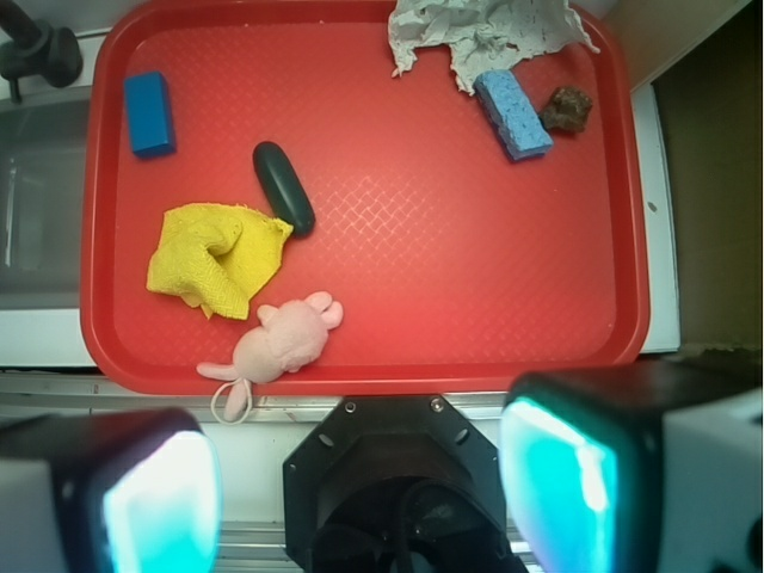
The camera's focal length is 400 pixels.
Suppose the pink plush toy stays put and the smooth dark blue block at (149, 114) gets nudged away from it. Seen from the camera, does the smooth dark blue block at (149, 114) slide left or right?
Answer:
left
After swapping the blue sponge with the smooth dark blue block at (149, 114), is the blue sponge on the left or right side of the smooth dark blue block at (149, 114), as seen by the camera?
Answer:
left
Gust hitting the yellow cloth at (221, 257) on its outward-facing side: would it move right or left in the photo?
Answer:
right
Sweeping a vertical line from the image's left edge toward its right, would it reach the pink plush toy before the blue sponge?
Answer:
yes
